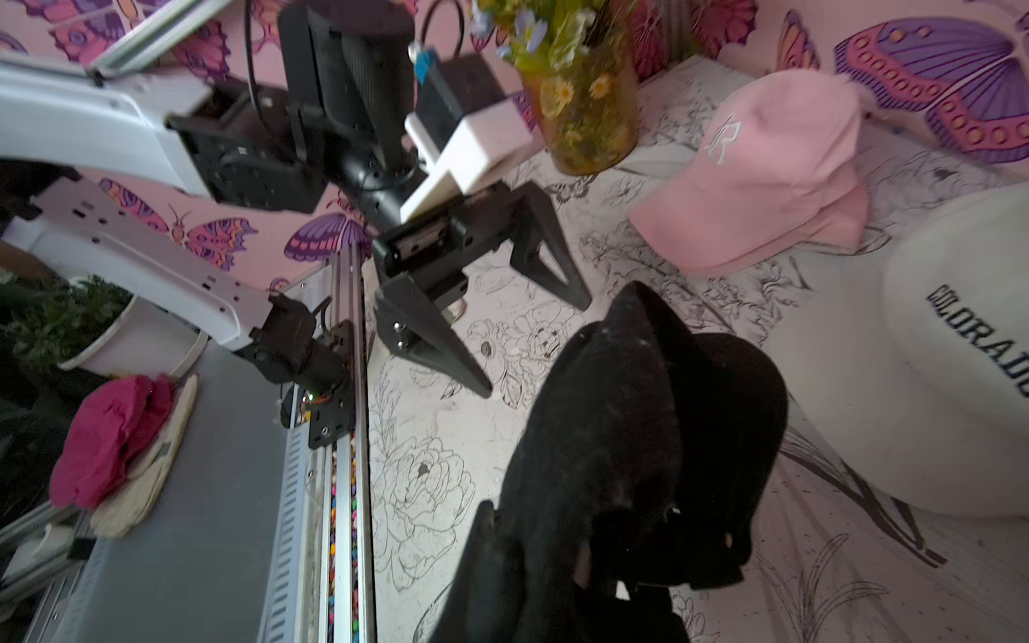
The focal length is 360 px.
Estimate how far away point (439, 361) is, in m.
0.21
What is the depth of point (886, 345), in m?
0.28
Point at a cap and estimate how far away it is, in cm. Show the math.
Location: (769, 188)
Endpoints: (733, 93), (762, 260)
Size in the image = √((762 − 733)² + (260 − 93)²) = 169 px
Real size ≈ 16.8 cm
Depth = focal length × real size ÷ size in the image = 360 × 16.8 ÷ 169 = 35.8 cm
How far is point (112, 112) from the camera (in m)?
0.22
